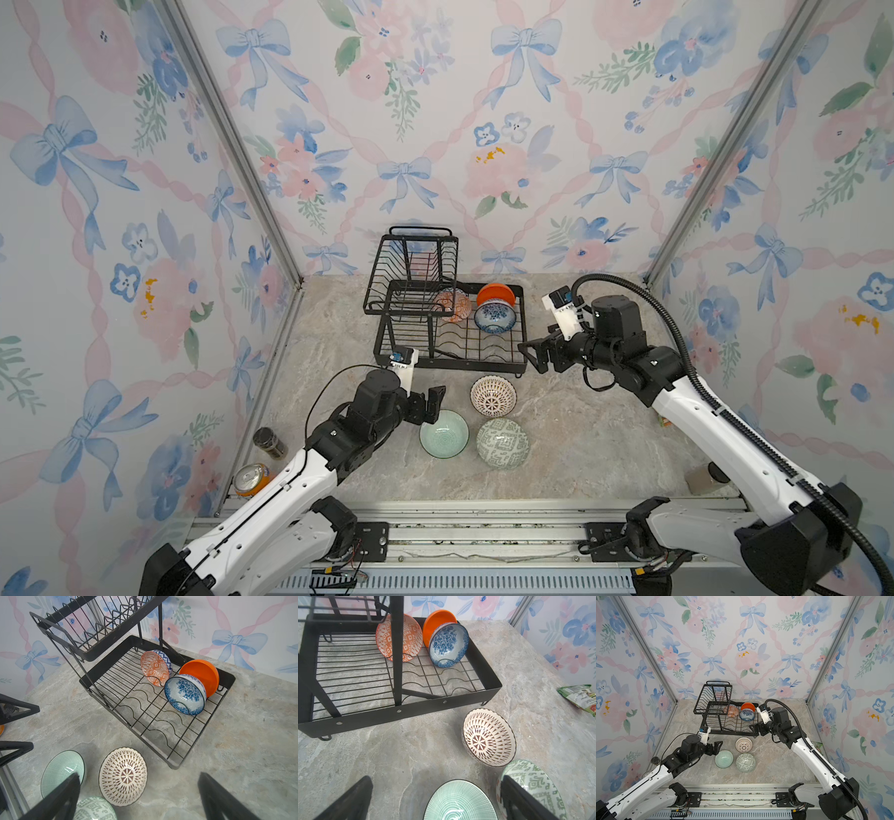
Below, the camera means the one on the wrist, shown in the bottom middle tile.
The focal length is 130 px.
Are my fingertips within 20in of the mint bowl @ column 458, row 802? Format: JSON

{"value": true}

